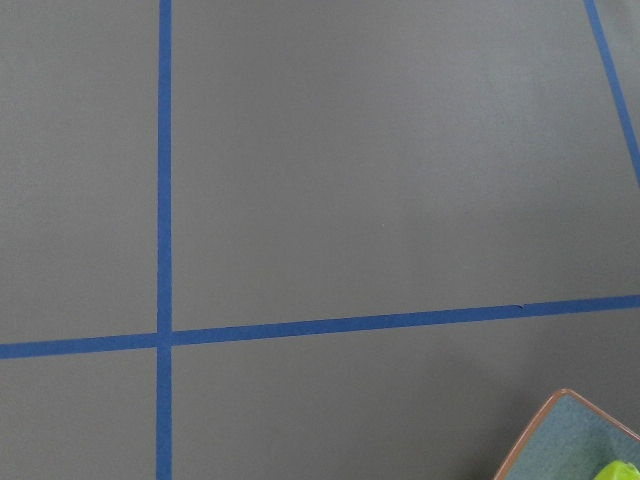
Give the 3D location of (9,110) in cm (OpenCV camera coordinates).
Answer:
(-24.3, -10.3, 36.2)

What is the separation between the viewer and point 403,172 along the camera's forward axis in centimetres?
38.0

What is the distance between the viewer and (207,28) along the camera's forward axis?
15.70 inches

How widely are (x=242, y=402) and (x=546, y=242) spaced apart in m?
0.267

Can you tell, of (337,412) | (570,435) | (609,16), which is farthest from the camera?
(609,16)

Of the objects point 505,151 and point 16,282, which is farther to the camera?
point 505,151

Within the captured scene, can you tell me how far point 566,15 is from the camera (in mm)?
440

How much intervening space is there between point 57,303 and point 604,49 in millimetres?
517

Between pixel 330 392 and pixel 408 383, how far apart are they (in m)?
0.057

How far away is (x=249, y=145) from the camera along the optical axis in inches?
14.71

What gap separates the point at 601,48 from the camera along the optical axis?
0.434 metres

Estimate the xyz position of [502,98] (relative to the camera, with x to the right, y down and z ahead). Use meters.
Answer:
(0.161, -0.126, 0.408)

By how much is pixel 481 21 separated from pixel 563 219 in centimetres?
19.8

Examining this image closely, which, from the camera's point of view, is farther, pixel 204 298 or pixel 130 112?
pixel 130 112

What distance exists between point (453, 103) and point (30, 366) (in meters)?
0.384

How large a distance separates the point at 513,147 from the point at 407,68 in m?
0.114

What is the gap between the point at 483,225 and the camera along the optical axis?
37.5cm

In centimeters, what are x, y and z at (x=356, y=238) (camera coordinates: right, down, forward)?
(2.8, -0.3, 36.1)

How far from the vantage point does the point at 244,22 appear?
40.4cm

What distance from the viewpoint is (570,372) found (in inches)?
13.75

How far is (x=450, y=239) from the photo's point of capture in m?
0.369

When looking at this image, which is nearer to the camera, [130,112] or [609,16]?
[130,112]

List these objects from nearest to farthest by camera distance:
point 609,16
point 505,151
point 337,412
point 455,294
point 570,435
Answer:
point 570,435 < point 337,412 < point 455,294 < point 505,151 < point 609,16
